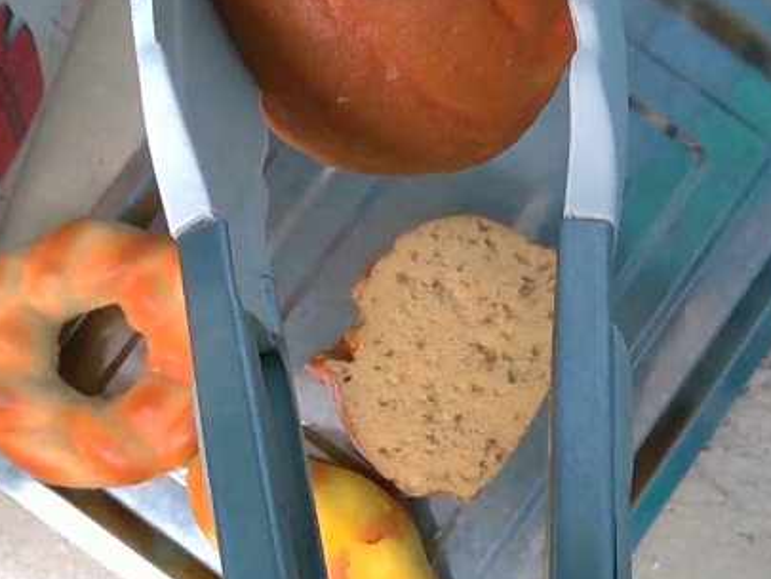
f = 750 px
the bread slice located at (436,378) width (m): 0.083
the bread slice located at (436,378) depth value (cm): 28.8
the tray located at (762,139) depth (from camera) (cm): 32.4
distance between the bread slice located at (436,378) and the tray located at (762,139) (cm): 18.0
